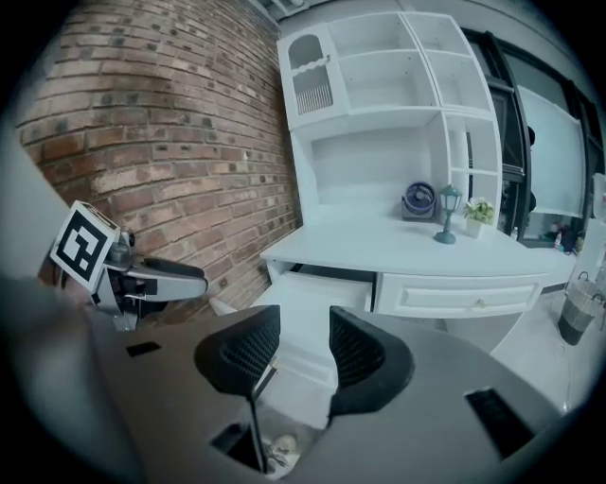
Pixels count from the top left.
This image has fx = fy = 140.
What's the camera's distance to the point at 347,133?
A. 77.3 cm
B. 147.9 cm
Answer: A
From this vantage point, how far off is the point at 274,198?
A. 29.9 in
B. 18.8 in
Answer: A
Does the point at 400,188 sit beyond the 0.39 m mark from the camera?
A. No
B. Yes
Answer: B
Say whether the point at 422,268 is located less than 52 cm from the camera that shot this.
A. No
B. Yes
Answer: B
